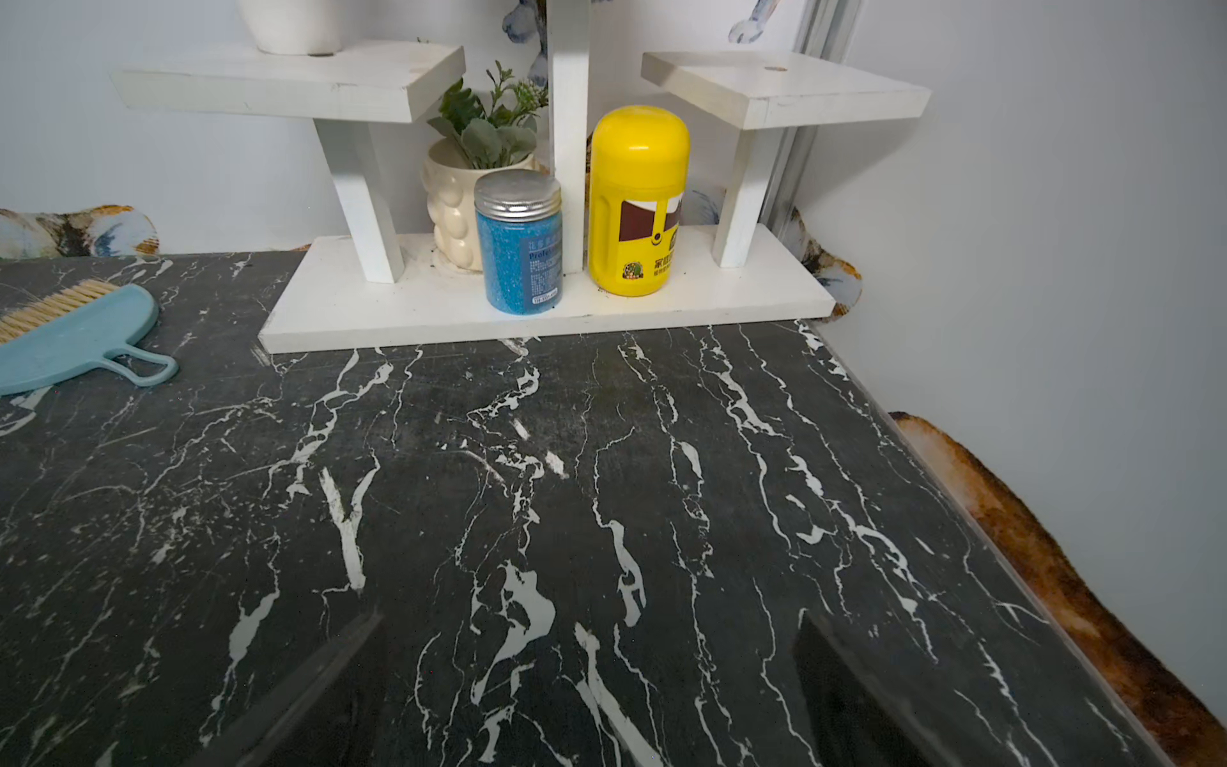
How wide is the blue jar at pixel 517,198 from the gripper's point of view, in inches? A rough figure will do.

I'd put it at 2 inches.

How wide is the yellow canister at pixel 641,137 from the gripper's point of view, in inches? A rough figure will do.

I'd put it at 3 inches.

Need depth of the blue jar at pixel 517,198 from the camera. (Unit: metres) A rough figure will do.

Approximately 0.29 metres.

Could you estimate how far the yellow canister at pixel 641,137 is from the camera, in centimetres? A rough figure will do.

It's 29 centimetres away.

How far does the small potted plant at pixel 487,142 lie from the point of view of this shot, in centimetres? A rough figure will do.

That's 33 centimetres.

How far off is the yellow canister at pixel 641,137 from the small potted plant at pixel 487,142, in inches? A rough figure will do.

Around 5 inches, point to point.

